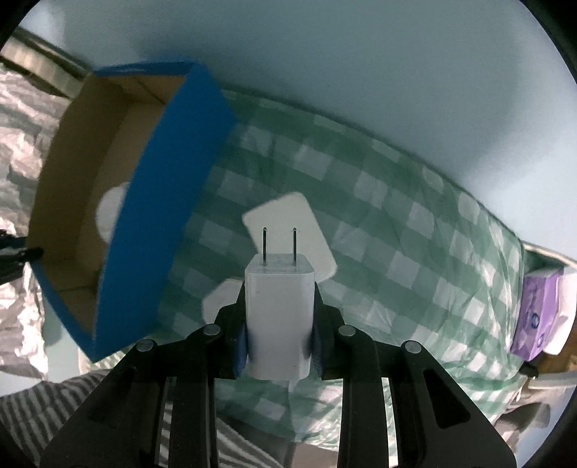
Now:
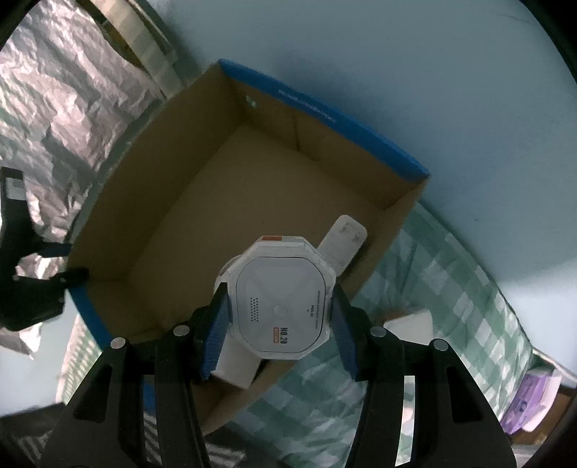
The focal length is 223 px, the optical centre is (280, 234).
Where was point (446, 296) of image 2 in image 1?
[335, 179]
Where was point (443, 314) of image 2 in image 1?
[338, 201]
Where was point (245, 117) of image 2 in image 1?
[131, 100]
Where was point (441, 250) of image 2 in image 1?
[312, 134]
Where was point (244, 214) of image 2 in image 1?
[132, 168]
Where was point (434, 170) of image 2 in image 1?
[256, 62]
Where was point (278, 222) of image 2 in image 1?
hidden
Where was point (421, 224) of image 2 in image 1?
[279, 117]
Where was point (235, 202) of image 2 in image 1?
[127, 162]
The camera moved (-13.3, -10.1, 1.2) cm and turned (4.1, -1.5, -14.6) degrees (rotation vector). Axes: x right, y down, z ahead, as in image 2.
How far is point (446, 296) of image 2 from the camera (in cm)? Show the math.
Same point in image 1: (335, 179)
Lens distortion: too large to triangulate
Depth by eye: about 21.2 cm
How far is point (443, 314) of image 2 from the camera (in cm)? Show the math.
Same point in image 1: (338, 201)
Lens distortion: too large to triangulate
Depth by eye: about 20.9 cm
